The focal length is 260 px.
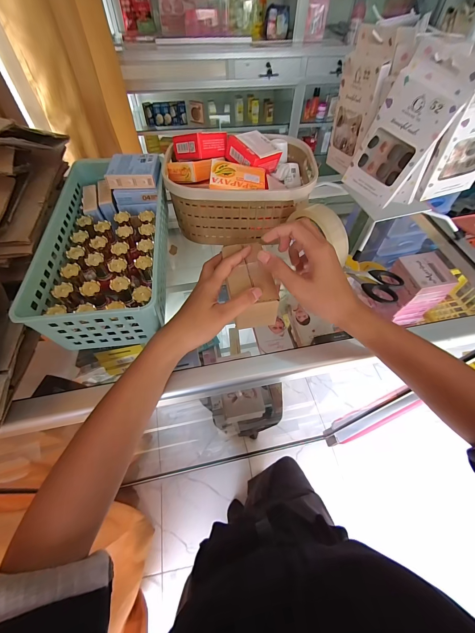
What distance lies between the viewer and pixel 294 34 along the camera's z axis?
130.5 centimetres

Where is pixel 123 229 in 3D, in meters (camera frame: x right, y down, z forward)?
(-0.155, -0.118, 0.354)

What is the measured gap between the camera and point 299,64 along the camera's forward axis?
1.271 metres

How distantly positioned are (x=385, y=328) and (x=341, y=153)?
0.841 ft

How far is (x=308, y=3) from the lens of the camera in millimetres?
1222

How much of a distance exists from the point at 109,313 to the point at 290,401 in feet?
3.850

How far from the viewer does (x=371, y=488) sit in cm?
102.4

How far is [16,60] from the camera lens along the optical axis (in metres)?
0.643

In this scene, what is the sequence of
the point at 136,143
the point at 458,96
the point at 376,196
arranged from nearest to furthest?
the point at 458,96 < the point at 376,196 < the point at 136,143

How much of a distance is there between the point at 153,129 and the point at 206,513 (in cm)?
194.7

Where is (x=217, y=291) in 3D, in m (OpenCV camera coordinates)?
(-0.023, -0.029, 0.305)

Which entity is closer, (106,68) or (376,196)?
(376,196)

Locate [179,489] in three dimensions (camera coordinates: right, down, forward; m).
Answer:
(-0.245, 0.728, 1.100)

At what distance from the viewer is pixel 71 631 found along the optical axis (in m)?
0.198

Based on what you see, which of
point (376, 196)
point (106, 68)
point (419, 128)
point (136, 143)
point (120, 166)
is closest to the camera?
point (419, 128)

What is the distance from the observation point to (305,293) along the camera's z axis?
0.280m

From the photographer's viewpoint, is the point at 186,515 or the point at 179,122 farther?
the point at 179,122

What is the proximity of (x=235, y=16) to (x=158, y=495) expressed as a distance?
229.2 cm

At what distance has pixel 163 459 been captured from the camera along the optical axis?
1141 millimetres

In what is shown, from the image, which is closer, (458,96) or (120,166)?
(458,96)

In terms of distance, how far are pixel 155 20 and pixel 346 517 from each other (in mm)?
2412

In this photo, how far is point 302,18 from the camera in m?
1.259

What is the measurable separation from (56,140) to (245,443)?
121.2 centimetres
